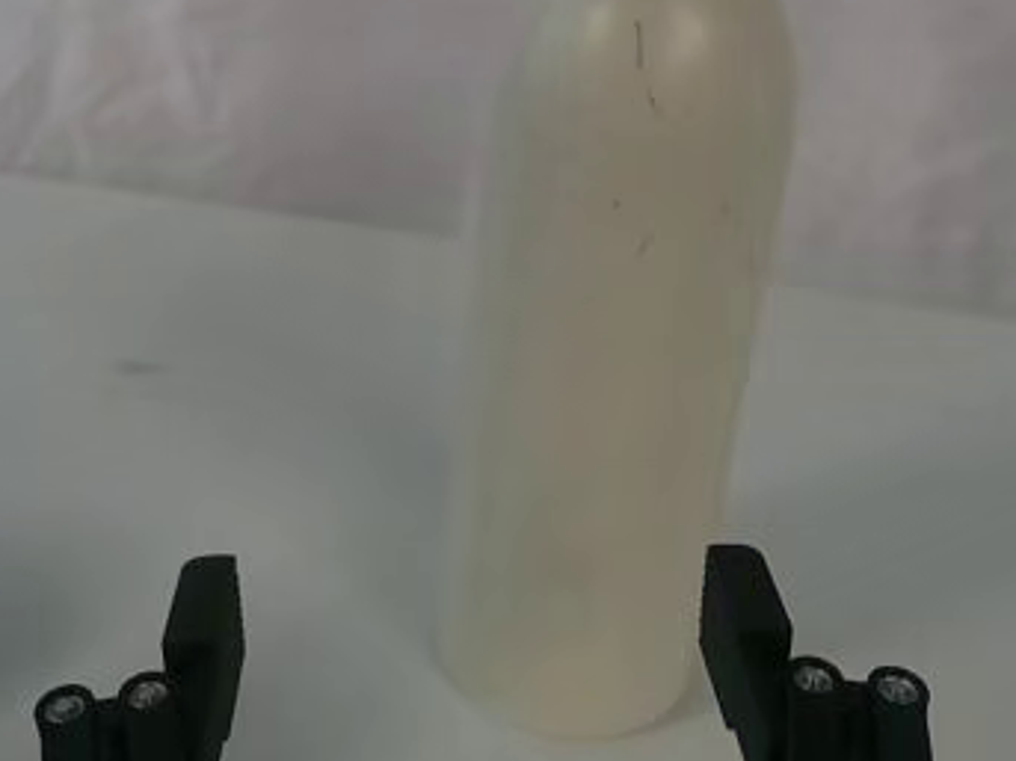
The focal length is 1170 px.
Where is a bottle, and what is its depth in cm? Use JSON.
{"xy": [644, 116], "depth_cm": 22.3}
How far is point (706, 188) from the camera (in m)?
0.226
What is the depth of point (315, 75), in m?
0.625
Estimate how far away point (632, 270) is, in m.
0.236
